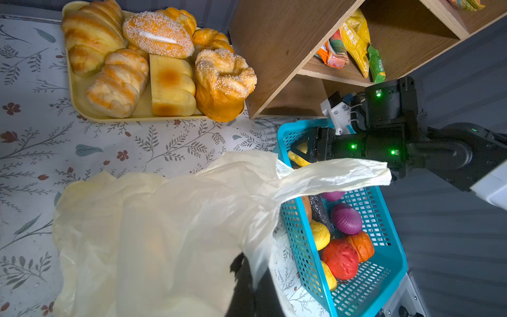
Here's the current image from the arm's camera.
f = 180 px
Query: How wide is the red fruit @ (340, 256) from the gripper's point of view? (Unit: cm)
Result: 6.5cm
